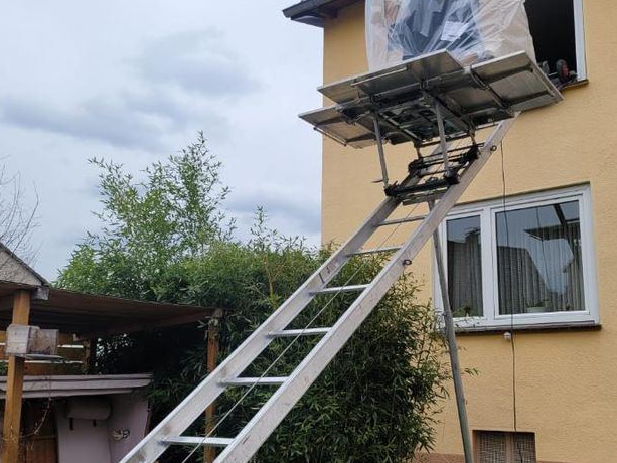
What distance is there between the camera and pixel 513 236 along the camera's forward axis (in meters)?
6.83

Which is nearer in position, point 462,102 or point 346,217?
point 462,102

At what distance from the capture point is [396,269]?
3328 mm

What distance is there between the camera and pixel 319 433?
466 centimetres

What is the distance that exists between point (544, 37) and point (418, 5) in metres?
4.84

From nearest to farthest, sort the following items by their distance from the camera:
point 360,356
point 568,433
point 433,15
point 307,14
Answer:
point 433,15 → point 360,356 → point 568,433 → point 307,14

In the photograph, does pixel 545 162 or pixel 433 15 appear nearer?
pixel 433 15

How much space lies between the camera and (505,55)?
359 centimetres

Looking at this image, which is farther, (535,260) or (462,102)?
(535,260)

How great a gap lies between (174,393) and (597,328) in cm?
396

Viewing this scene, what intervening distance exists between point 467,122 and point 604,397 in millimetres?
3213

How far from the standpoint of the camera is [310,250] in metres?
5.67

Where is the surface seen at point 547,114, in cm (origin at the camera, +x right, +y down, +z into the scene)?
(254, -125, 673)

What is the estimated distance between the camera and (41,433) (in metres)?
5.33

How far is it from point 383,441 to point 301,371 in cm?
266

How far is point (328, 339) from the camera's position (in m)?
2.79

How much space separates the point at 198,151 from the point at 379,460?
47.9 feet

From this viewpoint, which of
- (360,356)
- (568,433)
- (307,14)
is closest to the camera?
(360,356)

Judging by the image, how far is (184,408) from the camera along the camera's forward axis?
2.78m

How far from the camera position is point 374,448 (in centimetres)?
487

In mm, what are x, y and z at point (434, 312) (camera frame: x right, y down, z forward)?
(1125, 723, 5621)

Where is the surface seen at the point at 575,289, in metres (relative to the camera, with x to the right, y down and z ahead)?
(2.71, 0.58, 6.29)

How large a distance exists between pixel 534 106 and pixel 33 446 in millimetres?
4578
